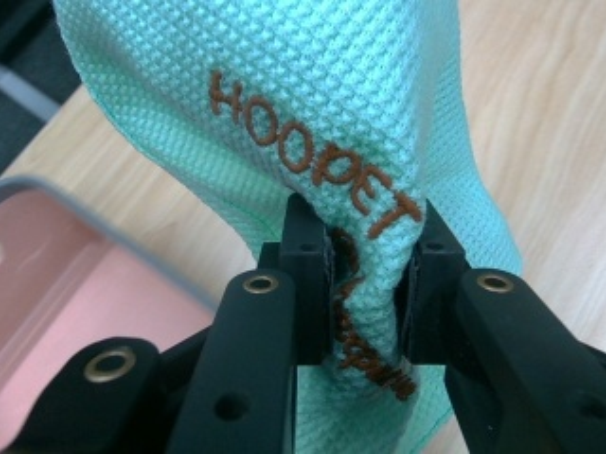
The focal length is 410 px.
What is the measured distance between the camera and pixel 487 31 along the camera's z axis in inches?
12.31

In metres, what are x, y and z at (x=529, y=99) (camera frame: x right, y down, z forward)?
(0.164, -0.092, 0.287)

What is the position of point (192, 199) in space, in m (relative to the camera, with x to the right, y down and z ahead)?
(-0.085, -0.021, 0.323)

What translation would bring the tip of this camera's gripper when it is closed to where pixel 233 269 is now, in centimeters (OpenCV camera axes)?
(-6.5, 2.8, 18.7)

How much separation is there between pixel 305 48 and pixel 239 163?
3.9 cm

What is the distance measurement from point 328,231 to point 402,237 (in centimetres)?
1.8

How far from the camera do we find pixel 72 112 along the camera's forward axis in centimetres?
38.4

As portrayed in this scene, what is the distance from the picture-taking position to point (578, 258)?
24.6 cm

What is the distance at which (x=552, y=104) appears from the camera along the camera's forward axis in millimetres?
282

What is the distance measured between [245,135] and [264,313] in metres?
0.04

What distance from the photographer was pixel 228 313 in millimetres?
69

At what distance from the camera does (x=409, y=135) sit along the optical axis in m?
0.08

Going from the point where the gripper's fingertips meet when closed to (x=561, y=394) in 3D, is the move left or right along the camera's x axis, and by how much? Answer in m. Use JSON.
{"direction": "right", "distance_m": 0.017}

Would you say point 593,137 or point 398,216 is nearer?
point 398,216

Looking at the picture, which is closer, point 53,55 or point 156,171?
point 156,171

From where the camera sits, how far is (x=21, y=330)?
31.9cm

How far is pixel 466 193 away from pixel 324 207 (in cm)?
7.4

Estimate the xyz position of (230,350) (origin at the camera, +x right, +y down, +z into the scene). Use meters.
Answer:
(-0.011, 0.018, 0.061)

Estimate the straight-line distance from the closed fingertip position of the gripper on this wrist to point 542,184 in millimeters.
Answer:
214

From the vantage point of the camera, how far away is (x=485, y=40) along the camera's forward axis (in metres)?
0.31

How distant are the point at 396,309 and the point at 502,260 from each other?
0.241 feet

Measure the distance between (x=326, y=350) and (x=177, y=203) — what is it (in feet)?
0.86

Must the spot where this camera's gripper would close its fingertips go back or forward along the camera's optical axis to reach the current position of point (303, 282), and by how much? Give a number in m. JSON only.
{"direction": "back", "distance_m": 0.028}

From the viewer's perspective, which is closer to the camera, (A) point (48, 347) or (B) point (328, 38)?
(B) point (328, 38)

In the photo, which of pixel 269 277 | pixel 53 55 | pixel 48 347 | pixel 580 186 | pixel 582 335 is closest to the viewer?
pixel 269 277

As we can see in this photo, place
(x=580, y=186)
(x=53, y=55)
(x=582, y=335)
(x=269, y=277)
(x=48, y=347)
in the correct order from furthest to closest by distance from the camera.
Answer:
(x=53, y=55), (x=48, y=347), (x=580, y=186), (x=582, y=335), (x=269, y=277)

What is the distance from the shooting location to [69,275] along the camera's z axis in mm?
326
